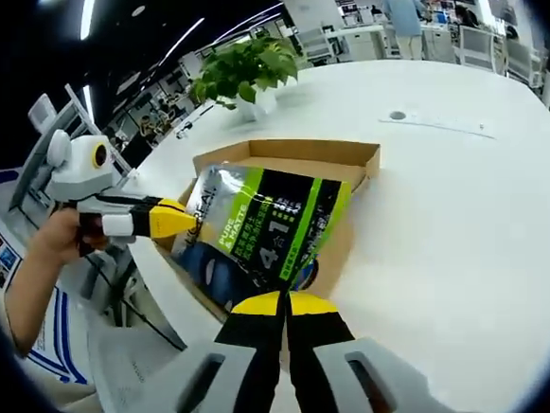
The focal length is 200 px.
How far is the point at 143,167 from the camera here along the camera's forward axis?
3.891ft

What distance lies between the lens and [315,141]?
0.34 metres

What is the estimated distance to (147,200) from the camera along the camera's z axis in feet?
0.60

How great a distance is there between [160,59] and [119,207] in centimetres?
683.6

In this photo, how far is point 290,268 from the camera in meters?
0.12

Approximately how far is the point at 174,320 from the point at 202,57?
701.1 centimetres

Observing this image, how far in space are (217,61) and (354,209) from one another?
541 mm

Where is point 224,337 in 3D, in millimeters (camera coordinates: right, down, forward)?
(-20, 50, 62)

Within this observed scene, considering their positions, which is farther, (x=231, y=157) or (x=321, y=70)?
(x=321, y=70)

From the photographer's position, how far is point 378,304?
7.27 inches

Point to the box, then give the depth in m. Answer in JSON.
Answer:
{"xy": [302, 161], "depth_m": 0.367}

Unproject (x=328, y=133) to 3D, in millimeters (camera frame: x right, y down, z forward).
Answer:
(123, -169, 425)

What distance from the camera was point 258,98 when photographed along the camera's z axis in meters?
0.59

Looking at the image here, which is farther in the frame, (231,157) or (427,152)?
(231,157)

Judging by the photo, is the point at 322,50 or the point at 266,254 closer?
the point at 266,254

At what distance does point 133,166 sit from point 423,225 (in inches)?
110.02

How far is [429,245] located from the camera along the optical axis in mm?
191

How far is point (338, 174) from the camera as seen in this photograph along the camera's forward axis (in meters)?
0.29
